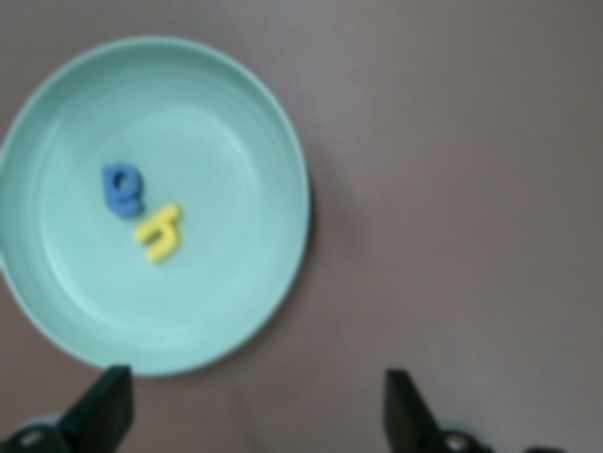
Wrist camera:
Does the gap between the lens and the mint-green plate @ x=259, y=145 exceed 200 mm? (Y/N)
Y
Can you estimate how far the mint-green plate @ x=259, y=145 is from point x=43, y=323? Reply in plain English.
Around 172 mm.
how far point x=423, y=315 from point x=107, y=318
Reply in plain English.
Around 196 mm, point to point.
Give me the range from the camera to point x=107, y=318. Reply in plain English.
That's 267 mm.
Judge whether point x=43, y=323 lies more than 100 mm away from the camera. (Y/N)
Y
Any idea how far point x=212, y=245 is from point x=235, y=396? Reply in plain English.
My estimate is 96 mm.
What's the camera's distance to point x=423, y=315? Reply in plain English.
Roughly 256 mm.
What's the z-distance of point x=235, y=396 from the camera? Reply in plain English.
Roughly 267 mm from the viewpoint.
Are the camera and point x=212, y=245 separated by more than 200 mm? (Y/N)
Y
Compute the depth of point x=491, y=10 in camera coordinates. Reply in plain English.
The camera is 258 mm from point x=491, y=10.
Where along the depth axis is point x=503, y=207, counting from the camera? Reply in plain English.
It's roughly 254 mm from the lens.
